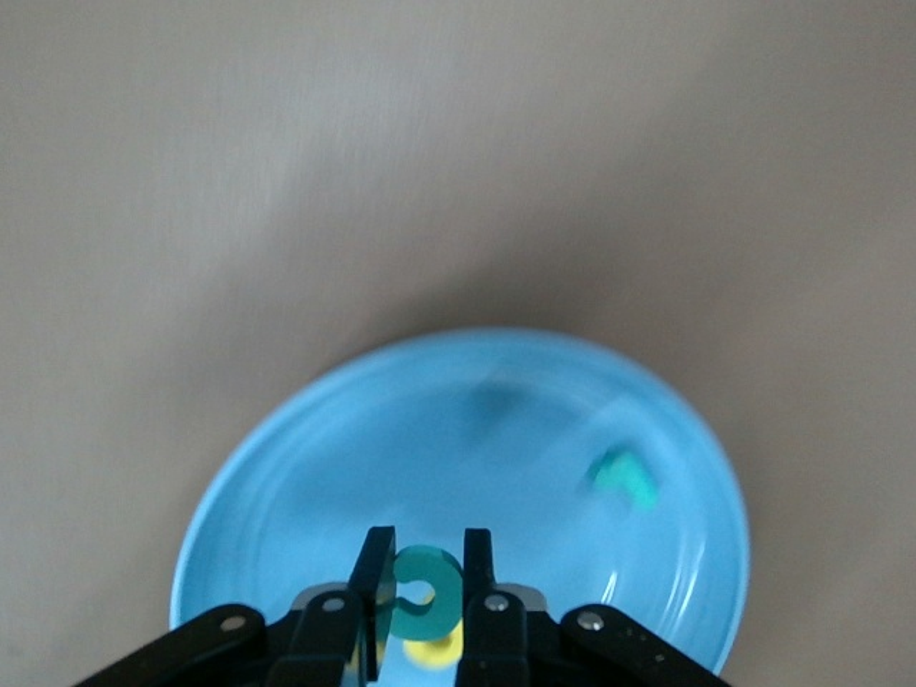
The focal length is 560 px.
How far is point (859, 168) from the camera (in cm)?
20.1
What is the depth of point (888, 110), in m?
0.198
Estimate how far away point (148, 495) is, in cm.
18.8
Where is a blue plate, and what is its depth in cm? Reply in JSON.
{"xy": [437, 435], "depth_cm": 19.3}
